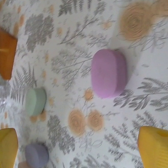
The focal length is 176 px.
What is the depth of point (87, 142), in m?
0.26
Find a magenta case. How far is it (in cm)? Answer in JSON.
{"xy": [108, 72], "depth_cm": 20.1}
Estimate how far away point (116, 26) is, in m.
0.23
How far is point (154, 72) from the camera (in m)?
0.19
